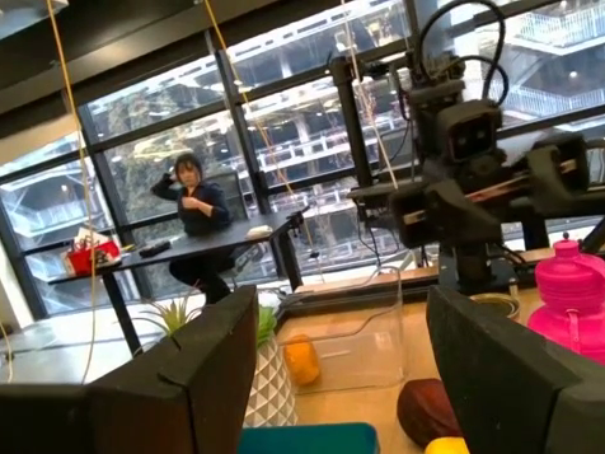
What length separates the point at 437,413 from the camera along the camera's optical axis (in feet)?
1.337

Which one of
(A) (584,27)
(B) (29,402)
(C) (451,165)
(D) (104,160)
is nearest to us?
(B) (29,402)

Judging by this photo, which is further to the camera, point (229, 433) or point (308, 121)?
point (308, 121)

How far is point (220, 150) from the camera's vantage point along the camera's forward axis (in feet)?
10.331

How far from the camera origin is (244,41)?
9.445 ft

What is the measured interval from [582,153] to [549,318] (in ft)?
0.482

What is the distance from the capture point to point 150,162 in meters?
3.315

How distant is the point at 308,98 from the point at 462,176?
8.618 ft

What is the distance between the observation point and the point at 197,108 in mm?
3107

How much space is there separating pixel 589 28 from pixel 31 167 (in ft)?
13.981

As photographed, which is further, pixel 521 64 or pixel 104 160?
pixel 104 160

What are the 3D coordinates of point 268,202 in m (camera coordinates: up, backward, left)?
(0.182, -3.126, 0.255)

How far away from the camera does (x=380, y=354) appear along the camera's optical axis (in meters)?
0.628

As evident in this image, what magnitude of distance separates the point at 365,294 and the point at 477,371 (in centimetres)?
77.0

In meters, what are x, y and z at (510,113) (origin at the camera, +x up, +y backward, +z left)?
(0.711, -2.585, -1.307)

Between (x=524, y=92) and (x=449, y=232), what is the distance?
2628 mm

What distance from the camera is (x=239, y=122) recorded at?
9.951 ft

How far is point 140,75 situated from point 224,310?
3.449m

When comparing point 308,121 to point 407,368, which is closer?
point 407,368

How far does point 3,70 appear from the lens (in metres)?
3.216

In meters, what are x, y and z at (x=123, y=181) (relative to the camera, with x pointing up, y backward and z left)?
(0.381, -3.420, 1.488)

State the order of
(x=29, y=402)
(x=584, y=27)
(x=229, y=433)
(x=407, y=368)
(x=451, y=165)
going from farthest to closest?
(x=584, y=27) > (x=407, y=368) > (x=451, y=165) > (x=229, y=433) > (x=29, y=402)

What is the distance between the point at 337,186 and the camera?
294.8cm
